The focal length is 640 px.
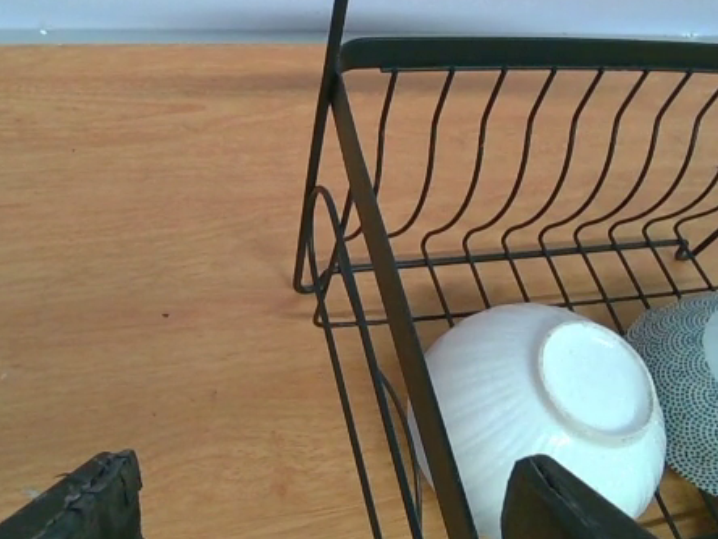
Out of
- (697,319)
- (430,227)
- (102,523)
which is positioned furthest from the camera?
(430,227)

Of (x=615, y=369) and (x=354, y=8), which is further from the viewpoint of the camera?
(x=354, y=8)

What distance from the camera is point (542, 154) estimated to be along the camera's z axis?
48.1 cm

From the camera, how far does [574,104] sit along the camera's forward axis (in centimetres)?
52.6

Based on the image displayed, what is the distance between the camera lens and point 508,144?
47.9 cm

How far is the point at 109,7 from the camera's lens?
446 millimetres

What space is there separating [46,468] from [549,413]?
0.220m

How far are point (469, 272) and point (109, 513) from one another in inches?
13.29

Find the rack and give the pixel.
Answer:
(356, 157)

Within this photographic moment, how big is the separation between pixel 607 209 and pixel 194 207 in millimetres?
289

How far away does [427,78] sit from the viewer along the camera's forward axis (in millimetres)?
501

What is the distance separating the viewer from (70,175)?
0.367m

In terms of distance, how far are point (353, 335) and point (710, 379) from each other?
0.582 feet

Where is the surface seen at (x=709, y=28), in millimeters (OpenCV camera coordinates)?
(353, -244, 656)

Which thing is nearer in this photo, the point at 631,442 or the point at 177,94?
the point at 631,442

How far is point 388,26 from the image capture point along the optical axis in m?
0.537

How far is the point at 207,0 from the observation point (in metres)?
0.465

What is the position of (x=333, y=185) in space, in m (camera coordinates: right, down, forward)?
(-0.017, -0.055, 0.413)
